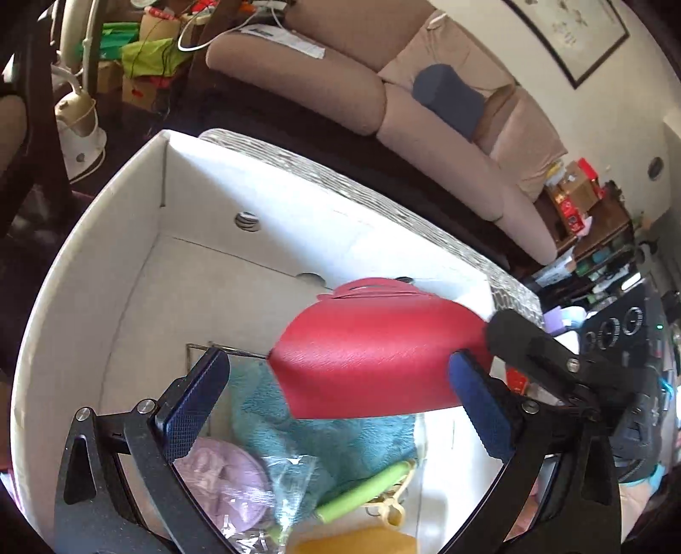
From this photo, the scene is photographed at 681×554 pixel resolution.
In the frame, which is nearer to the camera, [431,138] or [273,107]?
[273,107]

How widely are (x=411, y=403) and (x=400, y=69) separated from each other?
1.251 m

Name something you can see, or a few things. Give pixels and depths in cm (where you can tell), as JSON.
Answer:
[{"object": "beige sofa", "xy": [340, 85], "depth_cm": 64.1}, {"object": "red leather pouch", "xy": [374, 353], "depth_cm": 11.0}, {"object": "teal towel", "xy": [340, 439], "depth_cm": 17.4}, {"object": "open white box", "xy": [106, 238]}]

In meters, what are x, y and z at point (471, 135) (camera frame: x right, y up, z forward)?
(0.615, 0.643, 0.982)

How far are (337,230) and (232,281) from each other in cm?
10.1

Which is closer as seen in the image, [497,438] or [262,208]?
[497,438]

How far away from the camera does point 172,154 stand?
0.135m

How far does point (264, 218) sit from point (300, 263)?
0.057 meters

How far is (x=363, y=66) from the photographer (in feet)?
2.829

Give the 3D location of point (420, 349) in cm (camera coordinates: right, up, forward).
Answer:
(3.6, -3.3, 10.9)

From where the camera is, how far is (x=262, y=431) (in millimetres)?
135

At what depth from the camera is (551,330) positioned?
532mm

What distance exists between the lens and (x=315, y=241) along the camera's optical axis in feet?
0.669

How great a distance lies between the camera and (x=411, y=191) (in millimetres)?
898

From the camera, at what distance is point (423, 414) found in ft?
0.717

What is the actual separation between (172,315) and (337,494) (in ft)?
0.612

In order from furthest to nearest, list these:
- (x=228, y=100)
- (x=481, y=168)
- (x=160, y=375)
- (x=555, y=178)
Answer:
(x=555, y=178) > (x=481, y=168) > (x=228, y=100) > (x=160, y=375)

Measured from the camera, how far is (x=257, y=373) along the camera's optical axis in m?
0.162
